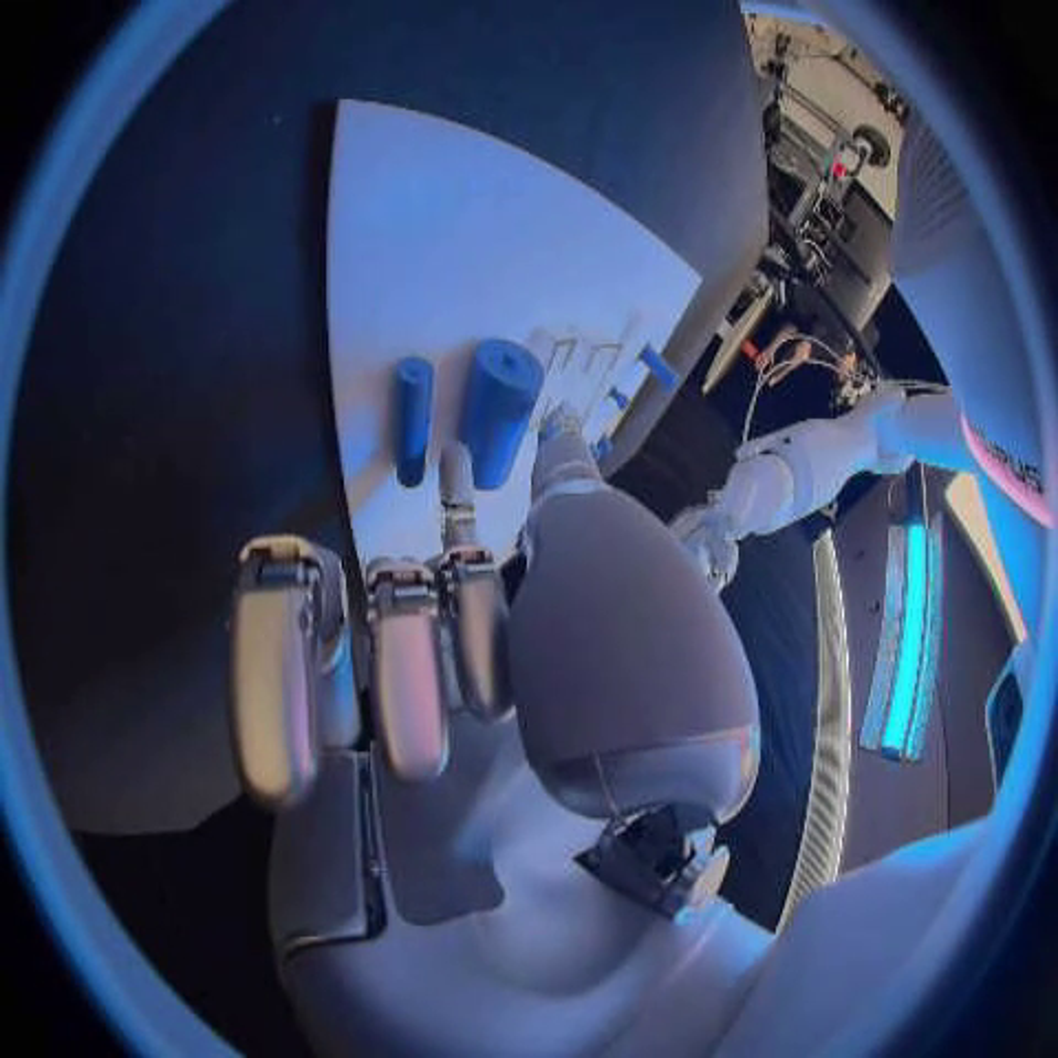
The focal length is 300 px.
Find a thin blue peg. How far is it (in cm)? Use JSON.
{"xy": [415, 417], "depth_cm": 10.6}
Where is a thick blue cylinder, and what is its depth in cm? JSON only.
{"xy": [499, 411], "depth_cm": 12.5}
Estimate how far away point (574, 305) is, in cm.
15.3
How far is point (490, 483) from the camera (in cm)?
15.8
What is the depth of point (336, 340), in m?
0.078
